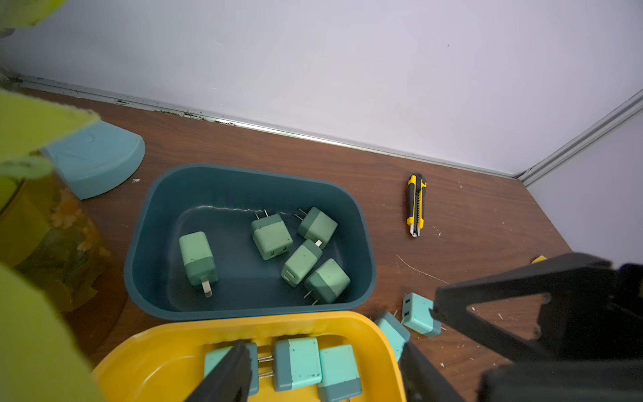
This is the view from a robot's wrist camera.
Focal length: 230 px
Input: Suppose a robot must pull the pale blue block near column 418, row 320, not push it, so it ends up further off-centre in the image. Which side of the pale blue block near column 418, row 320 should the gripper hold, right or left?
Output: Right
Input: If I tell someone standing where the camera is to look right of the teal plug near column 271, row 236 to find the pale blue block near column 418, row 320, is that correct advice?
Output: Yes
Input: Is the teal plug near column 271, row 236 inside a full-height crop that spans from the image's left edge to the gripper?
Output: Yes
